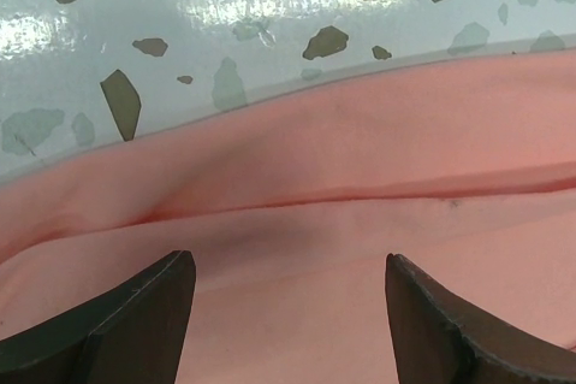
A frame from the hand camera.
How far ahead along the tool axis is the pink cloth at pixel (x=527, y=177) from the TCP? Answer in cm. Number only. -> 7.2
